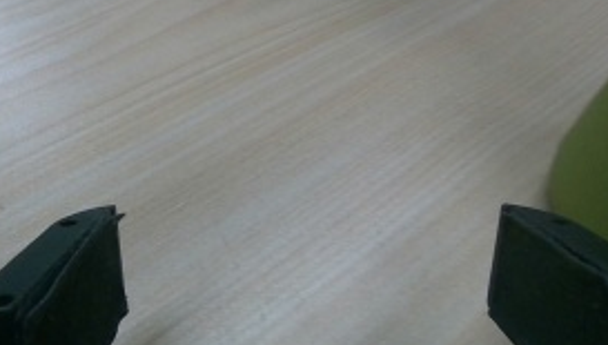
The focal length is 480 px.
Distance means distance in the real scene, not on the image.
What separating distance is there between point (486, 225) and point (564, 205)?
0.02 metres

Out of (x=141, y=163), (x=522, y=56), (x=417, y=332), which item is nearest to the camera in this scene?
(x=417, y=332)

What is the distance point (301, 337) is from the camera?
0.380 feet

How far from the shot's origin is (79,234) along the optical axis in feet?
0.26

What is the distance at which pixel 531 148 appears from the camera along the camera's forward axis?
16.5 centimetres

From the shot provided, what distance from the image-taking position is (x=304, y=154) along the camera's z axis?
0.498 ft

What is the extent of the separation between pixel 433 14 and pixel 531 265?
0.485ft

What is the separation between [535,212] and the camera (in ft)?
0.30

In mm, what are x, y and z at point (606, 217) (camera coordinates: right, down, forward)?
(75, 11, 125)

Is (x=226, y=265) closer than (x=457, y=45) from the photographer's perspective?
Yes

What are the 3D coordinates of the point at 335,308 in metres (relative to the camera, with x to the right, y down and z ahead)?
(0.008, 0.034, 0.122)

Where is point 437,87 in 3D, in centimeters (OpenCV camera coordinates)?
(4.8, -3.0, 17.9)

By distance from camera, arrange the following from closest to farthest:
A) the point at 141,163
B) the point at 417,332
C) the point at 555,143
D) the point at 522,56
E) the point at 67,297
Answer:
the point at 67,297 → the point at 417,332 → the point at 141,163 → the point at 555,143 → the point at 522,56

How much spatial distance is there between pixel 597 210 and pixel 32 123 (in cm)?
16.3

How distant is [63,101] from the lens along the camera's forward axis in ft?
0.51

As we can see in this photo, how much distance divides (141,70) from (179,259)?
0.252 feet

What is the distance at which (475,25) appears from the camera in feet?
0.68

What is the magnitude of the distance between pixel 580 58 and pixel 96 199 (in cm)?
18.7

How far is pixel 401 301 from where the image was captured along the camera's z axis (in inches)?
4.92

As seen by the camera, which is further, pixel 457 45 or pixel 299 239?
pixel 457 45

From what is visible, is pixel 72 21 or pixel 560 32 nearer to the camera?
pixel 72 21

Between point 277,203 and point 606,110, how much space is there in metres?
0.09

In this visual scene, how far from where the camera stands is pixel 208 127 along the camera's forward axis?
15.4cm
